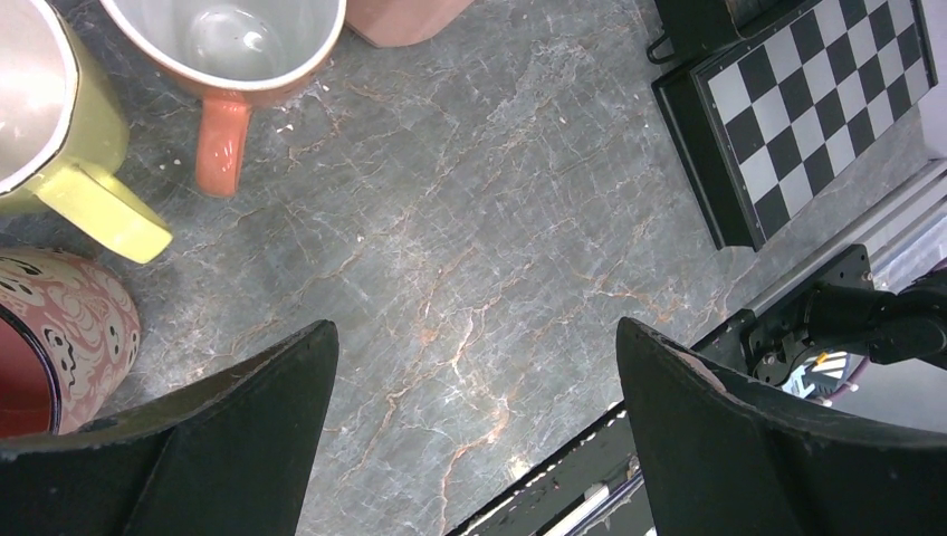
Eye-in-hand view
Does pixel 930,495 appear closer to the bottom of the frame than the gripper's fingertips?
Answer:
yes
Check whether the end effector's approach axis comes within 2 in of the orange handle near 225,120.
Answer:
no
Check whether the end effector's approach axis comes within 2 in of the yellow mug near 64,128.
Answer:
no
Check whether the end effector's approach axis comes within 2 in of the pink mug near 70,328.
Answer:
no
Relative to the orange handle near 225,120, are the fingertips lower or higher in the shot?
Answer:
lower
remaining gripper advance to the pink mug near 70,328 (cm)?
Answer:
around 0.9 cm
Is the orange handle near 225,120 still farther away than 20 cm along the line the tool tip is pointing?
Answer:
no
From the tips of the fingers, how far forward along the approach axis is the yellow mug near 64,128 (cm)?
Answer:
around 4.6 cm
